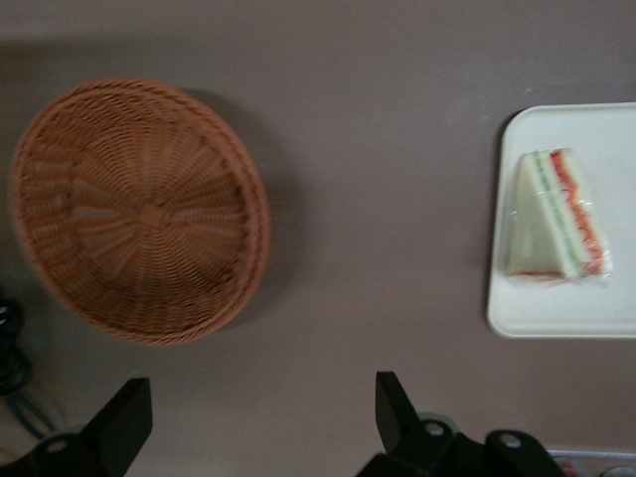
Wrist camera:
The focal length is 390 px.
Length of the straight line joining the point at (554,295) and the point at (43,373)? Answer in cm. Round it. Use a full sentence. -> The Euclidean distance from the point at (554,295) to the point at (43,373) measures 69 centimetres.
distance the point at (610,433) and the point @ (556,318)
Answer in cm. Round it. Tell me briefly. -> Straight-line distance, the point at (610,433) to the point @ (556,318): 18 centimetres.
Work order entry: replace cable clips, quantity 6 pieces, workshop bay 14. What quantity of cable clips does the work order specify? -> 6 pieces
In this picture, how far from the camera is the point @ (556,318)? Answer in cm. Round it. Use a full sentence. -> The camera's distance to the point @ (556,318) comes out to 46 centimetres.
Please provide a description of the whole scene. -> An empty, reddish-brown woven basket lies on the left, and a white rectangular tray holding a wrapped triangular sandwich lies on the right. Black gripper parts extend into view from the bottom, and a black cable is visible at the lower left. The surface between the basket and the tray is clear.
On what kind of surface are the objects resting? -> They are resting on a plain, greyish-brown surface.
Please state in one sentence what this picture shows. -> The picture shows a round woven basket and a wrapped sandwich on a white tray, with black gripper parts visible along the lower edge.
